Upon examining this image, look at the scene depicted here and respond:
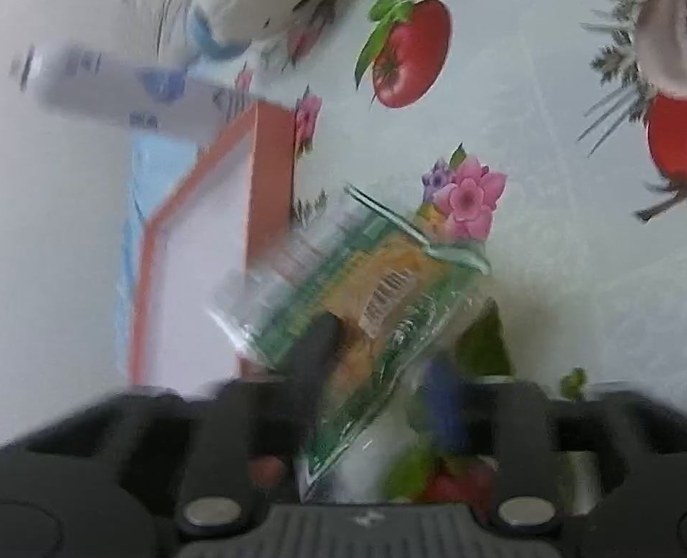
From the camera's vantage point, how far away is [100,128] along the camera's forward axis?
57.52 inches

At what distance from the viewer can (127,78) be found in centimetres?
39.4

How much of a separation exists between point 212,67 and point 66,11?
1272 mm

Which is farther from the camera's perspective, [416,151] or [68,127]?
[68,127]

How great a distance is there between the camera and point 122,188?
4.794 ft

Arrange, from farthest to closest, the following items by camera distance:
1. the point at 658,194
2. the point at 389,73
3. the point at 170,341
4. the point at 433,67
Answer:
the point at 170,341
the point at 389,73
the point at 433,67
the point at 658,194

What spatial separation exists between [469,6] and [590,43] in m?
0.087

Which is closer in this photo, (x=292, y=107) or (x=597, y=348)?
(x=597, y=348)

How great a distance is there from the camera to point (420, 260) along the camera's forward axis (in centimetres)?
16.6

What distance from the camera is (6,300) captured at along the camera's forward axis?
121.3 centimetres

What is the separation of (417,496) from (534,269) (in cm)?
11.4

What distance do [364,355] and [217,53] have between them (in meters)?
0.382

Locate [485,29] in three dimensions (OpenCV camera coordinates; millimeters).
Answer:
(70, -124, 242)

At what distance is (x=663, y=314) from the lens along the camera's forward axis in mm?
153

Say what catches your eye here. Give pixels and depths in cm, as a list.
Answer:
- box (204, 245): 51.1 cm
- white bottle (118, 90): 39.5 cm
- flowered tablecloth (544, 130): 20.6 cm

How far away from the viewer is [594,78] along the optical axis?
0.187 metres

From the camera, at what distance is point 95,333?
1.342 metres

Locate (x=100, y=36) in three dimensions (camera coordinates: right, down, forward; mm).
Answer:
(-820, -784, 1523)
